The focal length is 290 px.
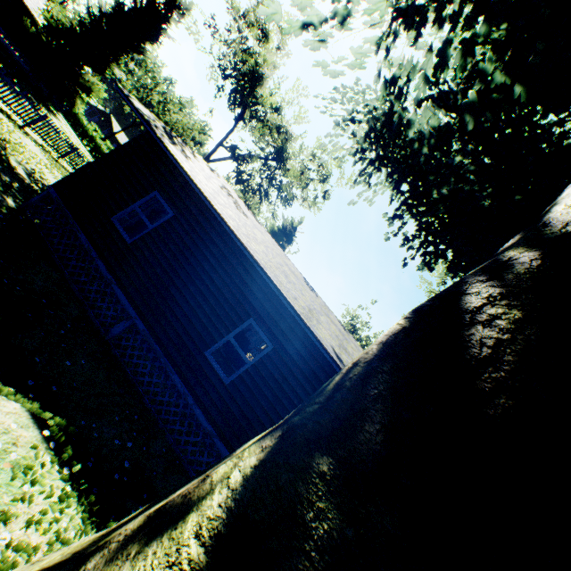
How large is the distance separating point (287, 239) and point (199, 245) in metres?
26.9

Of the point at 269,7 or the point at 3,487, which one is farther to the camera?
the point at 269,7

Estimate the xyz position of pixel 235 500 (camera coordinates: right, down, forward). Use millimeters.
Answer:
(-213, 924, 1229)

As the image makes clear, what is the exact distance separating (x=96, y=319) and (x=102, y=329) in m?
0.33

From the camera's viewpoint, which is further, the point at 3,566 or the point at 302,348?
the point at 302,348

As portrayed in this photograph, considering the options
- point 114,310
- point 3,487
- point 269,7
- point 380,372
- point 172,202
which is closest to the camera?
point 380,372

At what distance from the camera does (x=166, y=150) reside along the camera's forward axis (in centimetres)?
786

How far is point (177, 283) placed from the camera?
27.0 ft

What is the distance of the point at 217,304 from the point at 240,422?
318 cm

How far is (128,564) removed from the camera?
119cm

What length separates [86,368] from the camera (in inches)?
247

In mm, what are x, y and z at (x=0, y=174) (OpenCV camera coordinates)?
(-8752, -3410, 8766)

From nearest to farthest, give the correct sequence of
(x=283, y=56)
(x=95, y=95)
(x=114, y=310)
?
(x=114, y=310)
(x=283, y=56)
(x=95, y=95)

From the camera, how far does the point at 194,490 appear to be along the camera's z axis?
1498 millimetres

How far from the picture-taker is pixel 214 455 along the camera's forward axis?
23.9 feet

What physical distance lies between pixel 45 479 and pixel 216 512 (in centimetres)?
339

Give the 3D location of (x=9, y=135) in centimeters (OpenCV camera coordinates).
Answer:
(-1179, -642, 1219)

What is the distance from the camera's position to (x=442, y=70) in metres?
5.02

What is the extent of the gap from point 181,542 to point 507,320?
1.85m

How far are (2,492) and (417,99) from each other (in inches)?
333

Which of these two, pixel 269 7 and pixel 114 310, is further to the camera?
pixel 114 310

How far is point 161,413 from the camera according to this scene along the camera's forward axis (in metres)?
7.83

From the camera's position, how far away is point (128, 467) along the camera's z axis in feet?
17.7
